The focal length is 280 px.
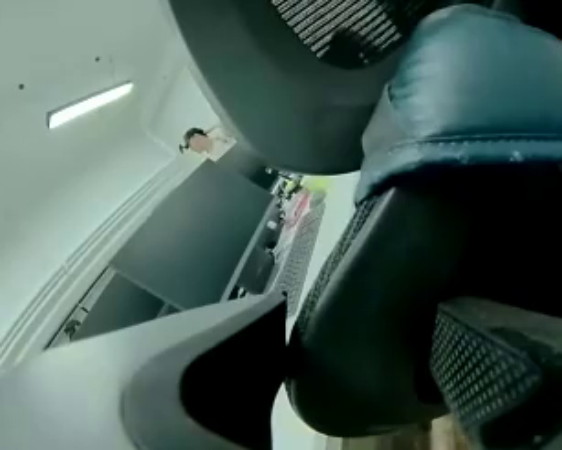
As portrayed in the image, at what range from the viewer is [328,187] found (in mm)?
1031

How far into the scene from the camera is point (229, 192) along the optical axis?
1006mm

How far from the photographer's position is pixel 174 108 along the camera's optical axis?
3.662 metres

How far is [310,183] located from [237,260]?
1.318ft

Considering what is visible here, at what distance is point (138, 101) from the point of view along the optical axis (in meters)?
3.743

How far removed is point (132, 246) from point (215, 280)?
0.236 metres

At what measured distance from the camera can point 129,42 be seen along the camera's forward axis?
111.61 inches

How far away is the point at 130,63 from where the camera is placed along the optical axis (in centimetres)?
315.6

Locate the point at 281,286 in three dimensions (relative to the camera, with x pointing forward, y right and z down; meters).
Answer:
(0.855, -0.003, 0.185)

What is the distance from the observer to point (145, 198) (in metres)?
3.630

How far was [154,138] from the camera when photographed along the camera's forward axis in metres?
4.027

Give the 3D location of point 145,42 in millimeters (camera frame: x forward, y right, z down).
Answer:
(3071, -1883, -2219)

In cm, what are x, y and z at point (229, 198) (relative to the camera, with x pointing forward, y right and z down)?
(99.2, -18.1, -9.0)

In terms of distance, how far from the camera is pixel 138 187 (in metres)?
3.612
